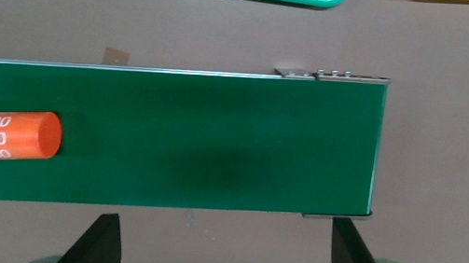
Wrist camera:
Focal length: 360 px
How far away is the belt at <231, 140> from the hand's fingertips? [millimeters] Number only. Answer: 216
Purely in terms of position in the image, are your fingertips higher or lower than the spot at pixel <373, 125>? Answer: lower
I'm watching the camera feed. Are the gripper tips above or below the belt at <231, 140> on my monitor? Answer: below
